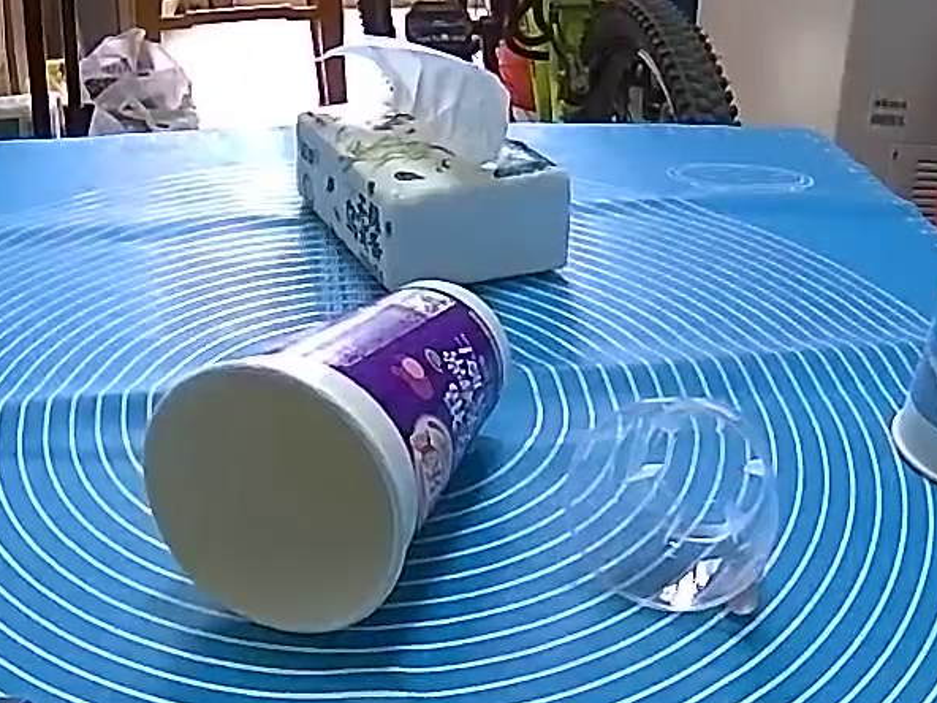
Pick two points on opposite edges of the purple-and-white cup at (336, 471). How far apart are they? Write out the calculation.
Actual size ≈ 11.0 cm
Opposite edges: (167, 542), (492, 407)
Size in pixels = √((492 − 167)² + (542 − 407)²) = 352 px
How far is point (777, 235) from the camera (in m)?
0.591
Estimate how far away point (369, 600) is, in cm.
31.6
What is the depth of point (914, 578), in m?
0.355
